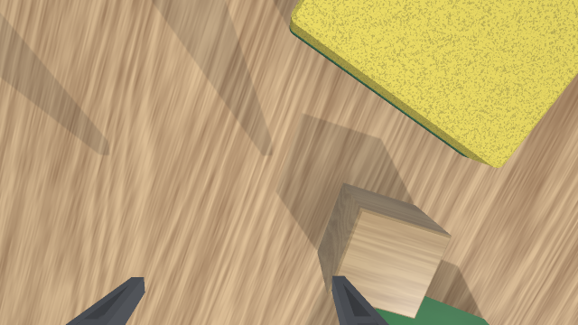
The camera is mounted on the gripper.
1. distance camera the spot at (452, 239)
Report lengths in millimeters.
190 mm
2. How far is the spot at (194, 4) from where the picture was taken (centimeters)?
16.1 cm
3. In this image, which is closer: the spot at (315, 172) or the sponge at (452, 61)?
The sponge at (452, 61)
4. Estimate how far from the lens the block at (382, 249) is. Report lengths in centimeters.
14.4 cm
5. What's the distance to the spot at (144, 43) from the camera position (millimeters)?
164 mm
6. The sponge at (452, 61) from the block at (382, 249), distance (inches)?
3.3 in
